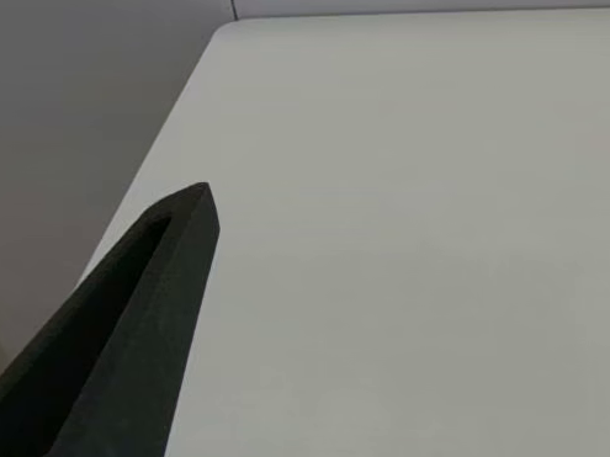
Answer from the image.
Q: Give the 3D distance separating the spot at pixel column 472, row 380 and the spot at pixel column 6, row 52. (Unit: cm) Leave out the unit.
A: 63.5
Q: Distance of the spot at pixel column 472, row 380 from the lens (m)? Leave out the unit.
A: 0.397
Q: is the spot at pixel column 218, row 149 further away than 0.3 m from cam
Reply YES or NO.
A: YES
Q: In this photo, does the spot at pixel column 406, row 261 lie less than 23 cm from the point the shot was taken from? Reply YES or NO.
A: NO
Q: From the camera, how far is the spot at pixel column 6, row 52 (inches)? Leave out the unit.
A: 33.5
